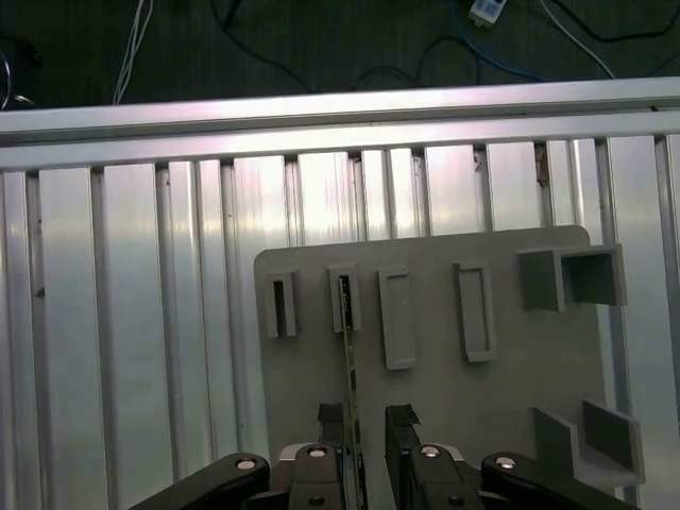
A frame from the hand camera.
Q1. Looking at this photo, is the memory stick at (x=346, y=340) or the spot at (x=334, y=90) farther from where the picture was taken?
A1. spot at (x=334, y=90)

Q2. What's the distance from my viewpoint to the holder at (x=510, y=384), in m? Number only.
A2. 0.253

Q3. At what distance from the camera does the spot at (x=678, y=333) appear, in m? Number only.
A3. 0.267

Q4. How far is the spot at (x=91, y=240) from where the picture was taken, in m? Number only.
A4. 0.257

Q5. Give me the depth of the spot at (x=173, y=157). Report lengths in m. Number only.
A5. 0.261

